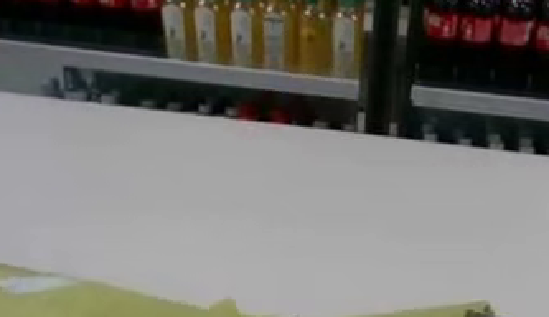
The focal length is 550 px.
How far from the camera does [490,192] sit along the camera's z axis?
19.56 inches

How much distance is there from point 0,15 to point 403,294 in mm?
1260

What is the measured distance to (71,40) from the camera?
1312mm

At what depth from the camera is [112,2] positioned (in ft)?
4.06

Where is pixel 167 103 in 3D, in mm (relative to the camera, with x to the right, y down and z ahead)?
(-259, -134, 1458)

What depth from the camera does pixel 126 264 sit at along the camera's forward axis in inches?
15.74

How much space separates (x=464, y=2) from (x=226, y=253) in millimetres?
824

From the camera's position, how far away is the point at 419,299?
352 millimetres

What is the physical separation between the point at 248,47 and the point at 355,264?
2.796 ft

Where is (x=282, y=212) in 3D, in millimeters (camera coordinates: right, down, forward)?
(8, 46, 467)

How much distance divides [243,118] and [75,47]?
14.98 inches

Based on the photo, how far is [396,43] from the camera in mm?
984

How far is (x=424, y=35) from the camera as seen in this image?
1.06 metres

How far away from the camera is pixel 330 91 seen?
3.696 feet

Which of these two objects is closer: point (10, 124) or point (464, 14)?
point (10, 124)

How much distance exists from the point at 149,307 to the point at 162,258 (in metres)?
0.07

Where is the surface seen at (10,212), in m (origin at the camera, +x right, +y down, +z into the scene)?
(-0.205, 0.044, 0.473)

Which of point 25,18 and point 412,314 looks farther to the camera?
point 25,18

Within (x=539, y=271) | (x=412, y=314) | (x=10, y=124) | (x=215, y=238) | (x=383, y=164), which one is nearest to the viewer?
(x=412, y=314)

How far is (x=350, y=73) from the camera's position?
44.21 inches

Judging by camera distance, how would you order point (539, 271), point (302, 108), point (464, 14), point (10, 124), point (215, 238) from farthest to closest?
point (302, 108), point (464, 14), point (10, 124), point (215, 238), point (539, 271)

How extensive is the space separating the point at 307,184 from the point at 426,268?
16.0 centimetres

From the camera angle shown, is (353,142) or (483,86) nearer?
(353,142)
